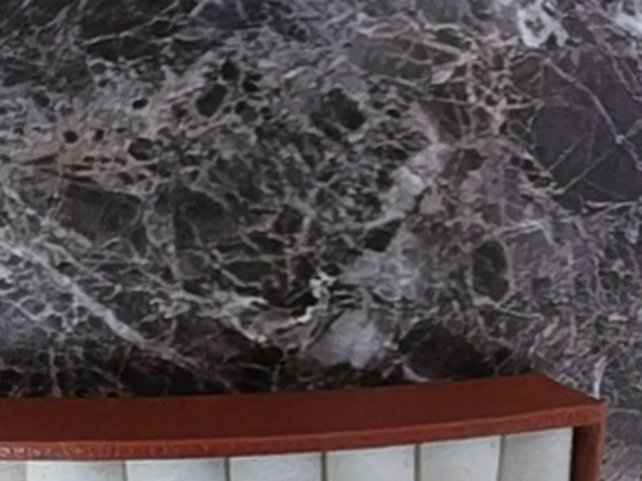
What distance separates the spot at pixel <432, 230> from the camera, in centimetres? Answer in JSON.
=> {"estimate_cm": 11.8}
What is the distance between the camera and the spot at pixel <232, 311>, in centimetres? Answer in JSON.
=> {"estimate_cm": 11.1}
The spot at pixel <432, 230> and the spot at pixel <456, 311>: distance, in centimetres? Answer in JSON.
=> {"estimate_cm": 1.5}
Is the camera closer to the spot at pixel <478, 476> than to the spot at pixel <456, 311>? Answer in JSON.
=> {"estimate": true}
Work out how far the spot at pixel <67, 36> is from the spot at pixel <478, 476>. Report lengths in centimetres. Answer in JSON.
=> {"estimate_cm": 9.7}
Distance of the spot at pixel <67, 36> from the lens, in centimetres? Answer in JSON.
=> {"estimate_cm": 10.3}
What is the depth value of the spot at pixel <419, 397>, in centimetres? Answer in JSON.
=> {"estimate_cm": 10.9}
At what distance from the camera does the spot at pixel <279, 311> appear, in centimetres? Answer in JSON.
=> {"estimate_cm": 11.3}
